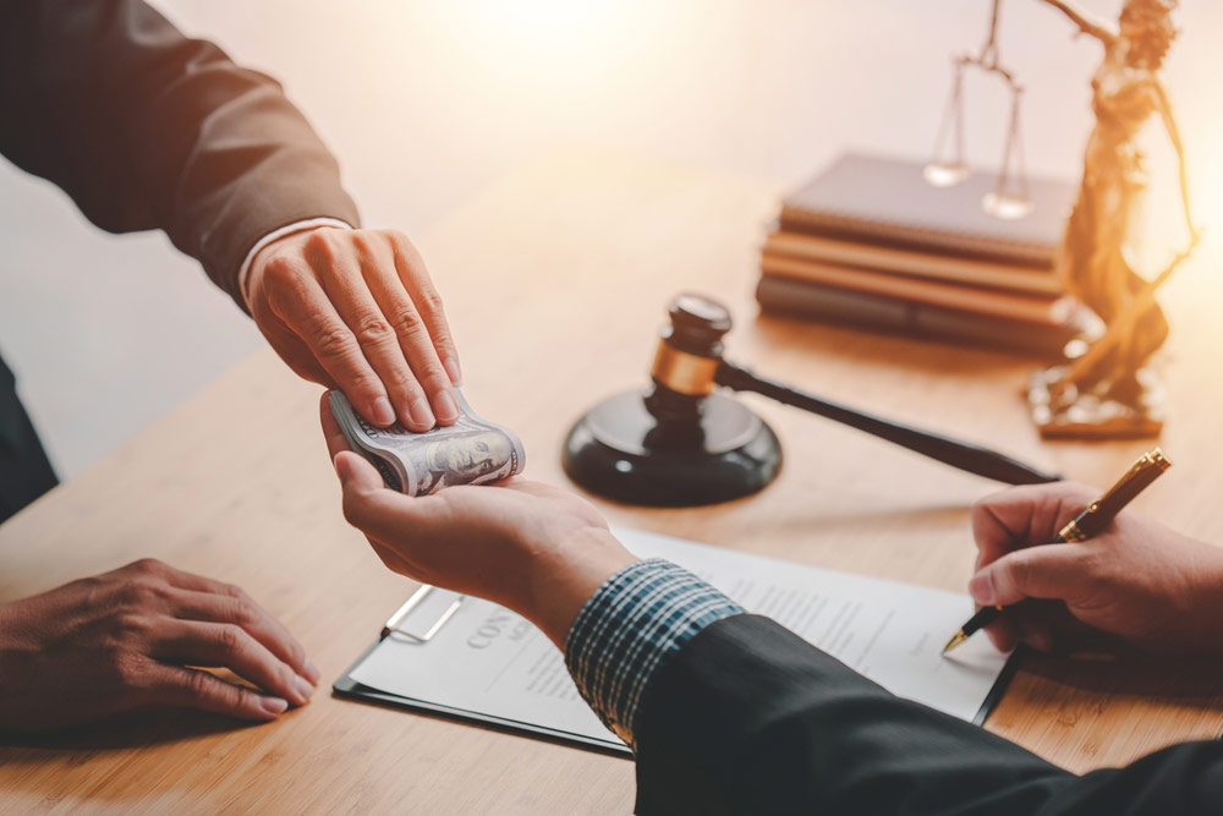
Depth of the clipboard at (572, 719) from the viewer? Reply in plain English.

About 29.0 inches from the camera.

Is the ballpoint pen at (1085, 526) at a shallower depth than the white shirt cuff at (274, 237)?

yes

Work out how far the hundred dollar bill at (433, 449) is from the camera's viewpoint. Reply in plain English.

It's roughly 29.3 inches from the lens.

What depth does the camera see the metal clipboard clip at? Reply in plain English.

Its depth is about 31.8 inches.

